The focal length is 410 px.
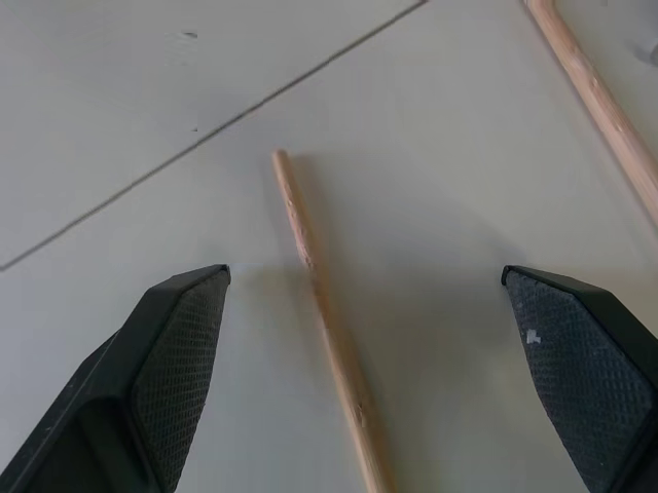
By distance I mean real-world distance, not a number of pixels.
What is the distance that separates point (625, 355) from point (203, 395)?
75 millimetres

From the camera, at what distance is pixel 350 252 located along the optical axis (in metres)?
0.109

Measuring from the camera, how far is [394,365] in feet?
0.332

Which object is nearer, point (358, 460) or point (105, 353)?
point (105, 353)

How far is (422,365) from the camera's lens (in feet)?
0.336

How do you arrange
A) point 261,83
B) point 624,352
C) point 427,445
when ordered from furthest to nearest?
point 261,83
point 427,445
point 624,352

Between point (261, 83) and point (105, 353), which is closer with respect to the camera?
point (105, 353)

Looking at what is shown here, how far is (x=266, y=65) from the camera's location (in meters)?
0.132

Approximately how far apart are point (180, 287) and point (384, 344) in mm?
53

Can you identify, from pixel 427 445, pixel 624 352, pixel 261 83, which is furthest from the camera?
pixel 261 83

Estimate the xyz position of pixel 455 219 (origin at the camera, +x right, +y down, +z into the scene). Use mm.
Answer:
(34, -8, 110)

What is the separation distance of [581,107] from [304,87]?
0.081 m

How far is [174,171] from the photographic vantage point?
126 millimetres

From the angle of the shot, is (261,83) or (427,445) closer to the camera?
(427,445)

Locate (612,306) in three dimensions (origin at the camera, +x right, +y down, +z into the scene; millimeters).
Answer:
(49, 10, 71)

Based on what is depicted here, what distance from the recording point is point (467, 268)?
0.106 m

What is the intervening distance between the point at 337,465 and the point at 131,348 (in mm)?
59

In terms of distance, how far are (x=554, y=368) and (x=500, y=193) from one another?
0.050m

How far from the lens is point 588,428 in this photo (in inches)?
2.72

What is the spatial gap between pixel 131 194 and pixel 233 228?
1.46 inches

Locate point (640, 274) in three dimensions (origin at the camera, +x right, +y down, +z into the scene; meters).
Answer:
(0.079, 0.006, 0.103)

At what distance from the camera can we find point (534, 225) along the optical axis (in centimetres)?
10.8

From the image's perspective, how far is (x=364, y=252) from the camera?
10.9 cm
